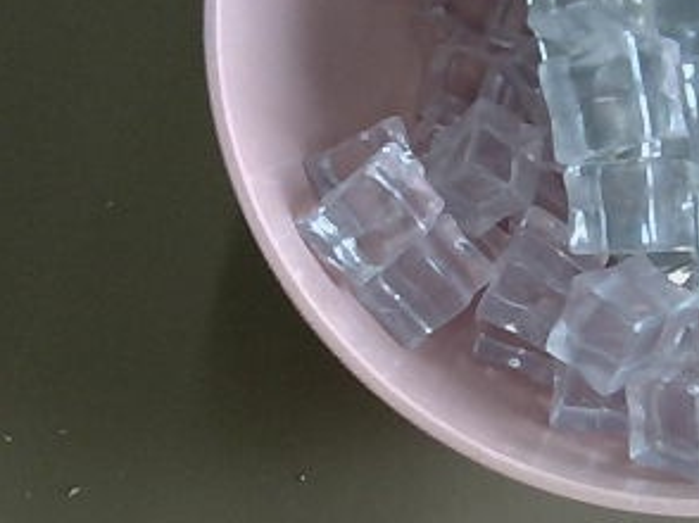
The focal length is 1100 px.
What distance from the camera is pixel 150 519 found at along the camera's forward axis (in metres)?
0.316

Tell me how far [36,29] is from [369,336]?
16.4 cm

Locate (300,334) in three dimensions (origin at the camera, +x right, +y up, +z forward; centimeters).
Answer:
(-1.4, -2.1, 32.0)

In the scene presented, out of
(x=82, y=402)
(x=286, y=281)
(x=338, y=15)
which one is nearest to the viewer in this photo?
(x=286, y=281)

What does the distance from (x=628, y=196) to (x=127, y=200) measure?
15.8cm

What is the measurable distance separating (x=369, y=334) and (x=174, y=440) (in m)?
0.106

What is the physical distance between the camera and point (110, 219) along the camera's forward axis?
0.329 metres

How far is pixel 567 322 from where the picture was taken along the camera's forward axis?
0.804 feet

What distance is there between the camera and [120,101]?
0.334 meters

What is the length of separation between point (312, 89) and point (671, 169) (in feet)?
0.292

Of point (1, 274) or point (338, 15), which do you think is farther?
point (1, 274)

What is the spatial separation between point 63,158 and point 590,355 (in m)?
0.173

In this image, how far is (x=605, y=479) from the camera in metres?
0.223

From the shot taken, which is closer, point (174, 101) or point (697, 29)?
point (697, 29)

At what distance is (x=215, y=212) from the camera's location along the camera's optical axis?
1.072 feet

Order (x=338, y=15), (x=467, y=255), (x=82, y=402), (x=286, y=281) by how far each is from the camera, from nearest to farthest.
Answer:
1. (x=286, y=281)
2. (x=467, y=255)
3. (x=338, y=15)
4. (x=82, y=402)

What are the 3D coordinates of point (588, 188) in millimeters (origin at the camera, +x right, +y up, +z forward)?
(51, 16, 235)

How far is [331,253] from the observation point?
24.0 cm

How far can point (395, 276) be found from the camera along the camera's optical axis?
24.9cm

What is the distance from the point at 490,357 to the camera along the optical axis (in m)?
0.277

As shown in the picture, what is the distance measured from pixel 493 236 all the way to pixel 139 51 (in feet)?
0.426

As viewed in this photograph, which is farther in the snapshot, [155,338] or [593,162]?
[155,338]

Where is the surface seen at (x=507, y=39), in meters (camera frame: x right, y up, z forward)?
(0.041, 0.058, 0.290)
